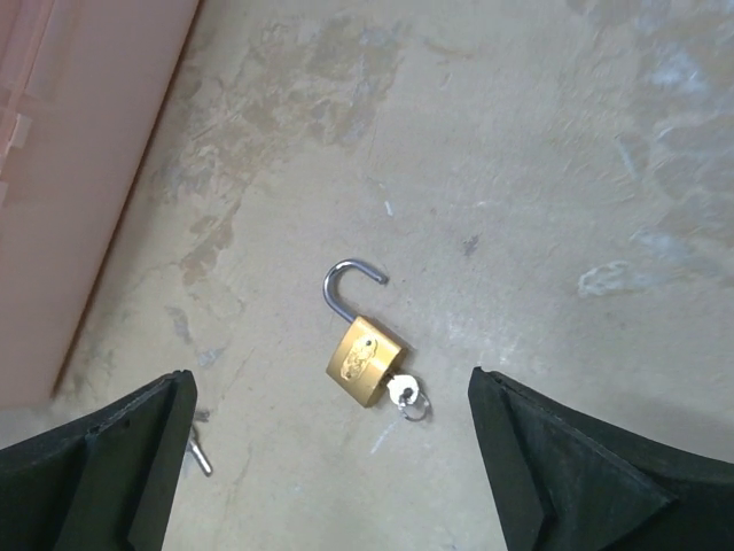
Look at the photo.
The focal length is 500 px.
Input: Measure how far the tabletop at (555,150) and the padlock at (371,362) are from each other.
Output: about 5.2 inches
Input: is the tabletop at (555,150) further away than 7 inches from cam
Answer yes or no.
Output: yes
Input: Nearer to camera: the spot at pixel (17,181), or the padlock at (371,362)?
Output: the padlock at (371,362)
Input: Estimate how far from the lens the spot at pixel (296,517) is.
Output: about 10.6 inches
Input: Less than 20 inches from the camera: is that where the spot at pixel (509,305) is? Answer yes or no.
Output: yes
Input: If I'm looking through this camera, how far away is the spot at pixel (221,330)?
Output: about 12.8 inches
